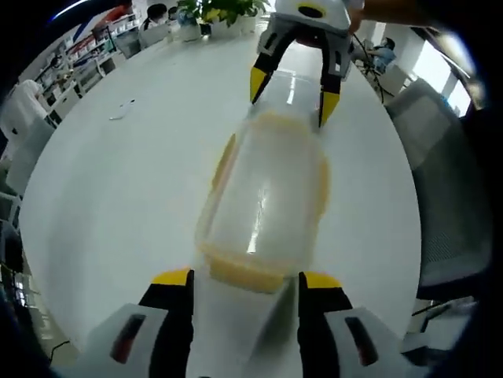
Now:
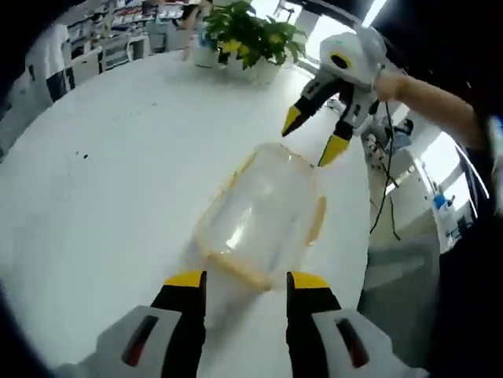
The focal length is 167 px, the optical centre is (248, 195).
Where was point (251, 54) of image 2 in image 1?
[230, 15]
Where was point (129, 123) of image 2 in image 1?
[161, 77]
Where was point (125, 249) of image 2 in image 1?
[206, 118]
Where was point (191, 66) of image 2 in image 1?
[178, 44]
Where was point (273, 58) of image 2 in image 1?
[246, 14]
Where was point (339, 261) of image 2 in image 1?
[367, 108]
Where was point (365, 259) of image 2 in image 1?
[387, 112]
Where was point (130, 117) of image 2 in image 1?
[158, 75]
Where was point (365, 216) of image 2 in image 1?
[371, 90]
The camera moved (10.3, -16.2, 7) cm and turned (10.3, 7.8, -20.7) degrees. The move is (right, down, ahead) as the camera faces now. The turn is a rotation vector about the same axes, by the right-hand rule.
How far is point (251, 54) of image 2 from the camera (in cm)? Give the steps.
Same point in image 1: (230, 15)
Lens distortion: too large to triangulate
Depth by eye ≈ 38.9 cm
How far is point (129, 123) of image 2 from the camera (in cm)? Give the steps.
Same point in image 1: (161, 77)
Lens distortion: too large to triangulate
Depth by eye ≈ 27.0 cm
